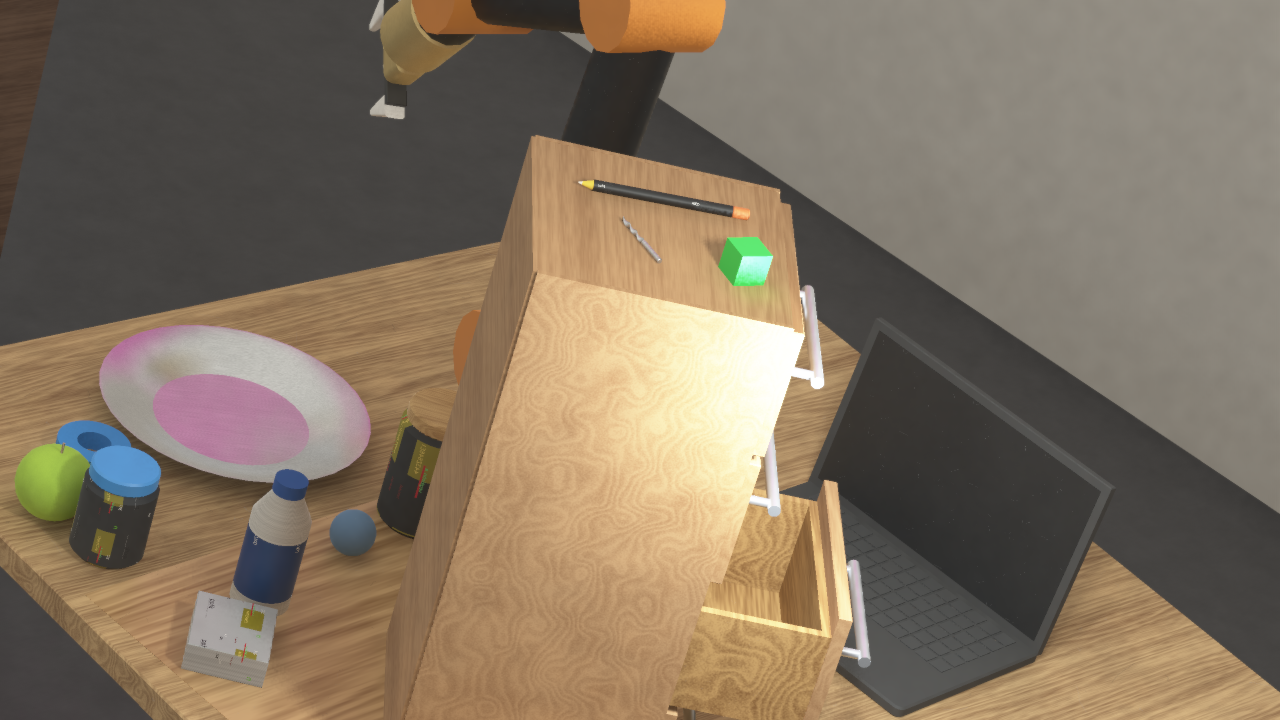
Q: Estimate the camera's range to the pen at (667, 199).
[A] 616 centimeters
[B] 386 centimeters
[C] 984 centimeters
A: [B]
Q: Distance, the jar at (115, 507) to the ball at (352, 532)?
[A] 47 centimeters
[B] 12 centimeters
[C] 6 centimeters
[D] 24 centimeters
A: [D]
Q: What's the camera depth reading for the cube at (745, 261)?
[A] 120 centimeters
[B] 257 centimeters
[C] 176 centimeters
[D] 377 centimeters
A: [D]
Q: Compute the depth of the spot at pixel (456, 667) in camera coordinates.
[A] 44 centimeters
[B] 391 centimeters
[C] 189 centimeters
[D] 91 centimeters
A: [B]
